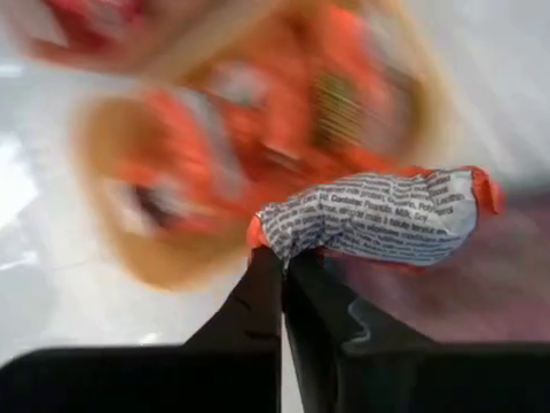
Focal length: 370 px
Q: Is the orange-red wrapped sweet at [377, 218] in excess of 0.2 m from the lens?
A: no
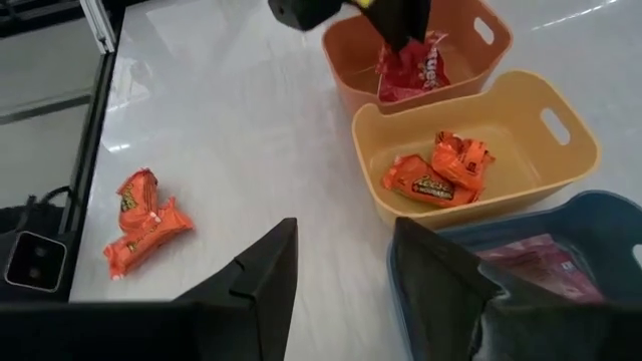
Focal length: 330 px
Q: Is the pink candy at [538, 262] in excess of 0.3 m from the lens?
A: no
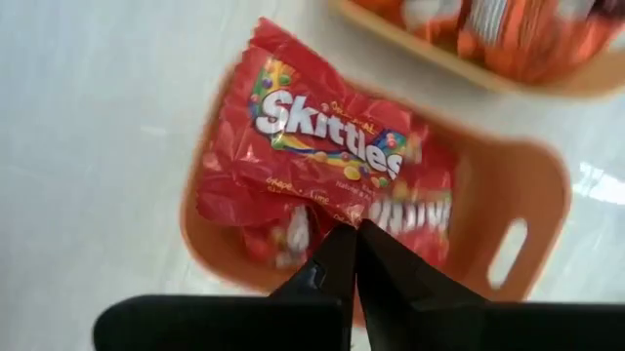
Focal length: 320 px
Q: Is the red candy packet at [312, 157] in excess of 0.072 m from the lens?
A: yes
